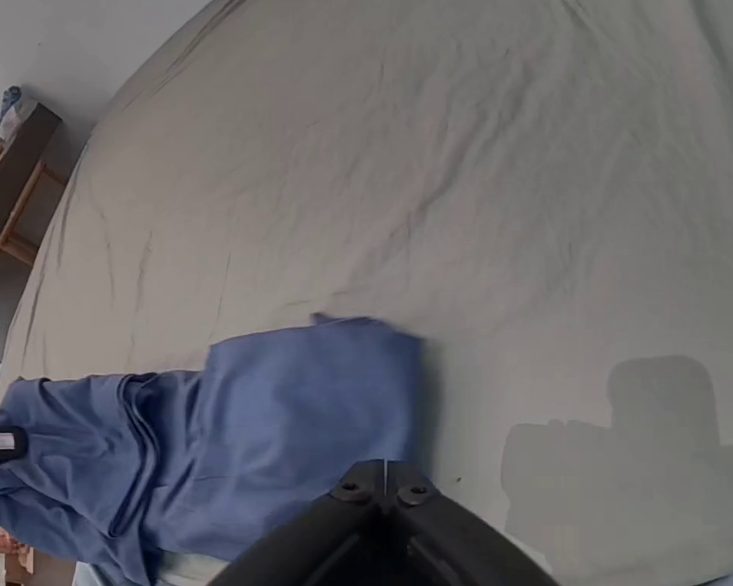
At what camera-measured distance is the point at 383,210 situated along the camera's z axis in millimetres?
339

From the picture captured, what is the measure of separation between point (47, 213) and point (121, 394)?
1.578m

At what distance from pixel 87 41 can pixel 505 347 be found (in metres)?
1.780

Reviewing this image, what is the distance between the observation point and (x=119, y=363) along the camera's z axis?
1.576ft

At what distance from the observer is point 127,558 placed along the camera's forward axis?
0.291m

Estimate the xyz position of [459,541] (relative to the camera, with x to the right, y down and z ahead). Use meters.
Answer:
(0.017, 0.046, 0.072)

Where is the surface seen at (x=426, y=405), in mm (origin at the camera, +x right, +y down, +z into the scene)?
(35, 66, 251)

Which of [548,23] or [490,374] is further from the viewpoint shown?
[548,23]

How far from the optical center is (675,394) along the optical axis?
0.176 m

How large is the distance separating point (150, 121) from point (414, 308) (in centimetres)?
88.7

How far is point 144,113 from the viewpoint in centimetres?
95.1

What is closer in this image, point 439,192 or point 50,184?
point 439,192

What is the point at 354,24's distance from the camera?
1.713ft

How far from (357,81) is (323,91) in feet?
0.176

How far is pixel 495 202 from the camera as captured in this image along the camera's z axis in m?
0.284

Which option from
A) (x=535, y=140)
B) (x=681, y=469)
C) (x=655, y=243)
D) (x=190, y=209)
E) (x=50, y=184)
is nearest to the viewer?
(x=681, y=469)

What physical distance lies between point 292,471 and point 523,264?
18.3cm

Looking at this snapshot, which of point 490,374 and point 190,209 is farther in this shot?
point 190,209

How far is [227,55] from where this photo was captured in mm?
776

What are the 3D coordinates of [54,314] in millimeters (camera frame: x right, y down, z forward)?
(-620, 46, 728)

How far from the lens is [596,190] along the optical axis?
24.4 centimetres

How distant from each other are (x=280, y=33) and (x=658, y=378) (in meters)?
0.749

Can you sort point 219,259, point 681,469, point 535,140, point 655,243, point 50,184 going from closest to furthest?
point 681,469 → point 655,243 → point 535,140 → point 219,259 → point 50,184
